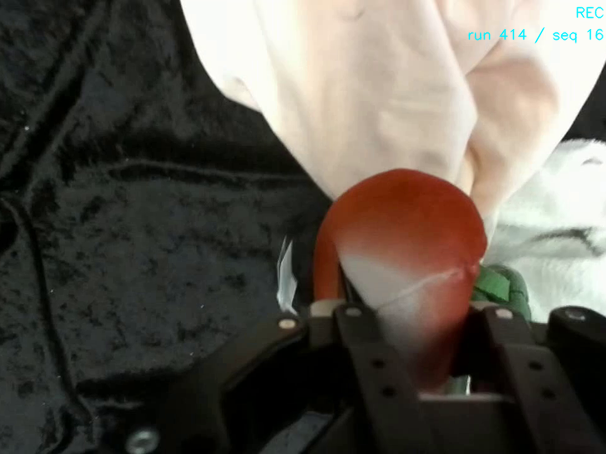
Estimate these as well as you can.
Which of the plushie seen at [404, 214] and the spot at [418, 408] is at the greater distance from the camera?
I'd go with the plushie seen at [404, 214].
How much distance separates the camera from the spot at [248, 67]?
Maybe 0.263 m.
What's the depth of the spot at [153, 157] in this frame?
Maybe 0.305 m.
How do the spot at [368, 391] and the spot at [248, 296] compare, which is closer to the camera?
The spot at [368, 391], it seems.
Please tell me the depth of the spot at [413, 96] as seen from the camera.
About 0.227 m from the camera.
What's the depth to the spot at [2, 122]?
I'd say 0.301 m.
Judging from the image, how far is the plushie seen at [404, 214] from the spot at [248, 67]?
Close to 0.159 m.
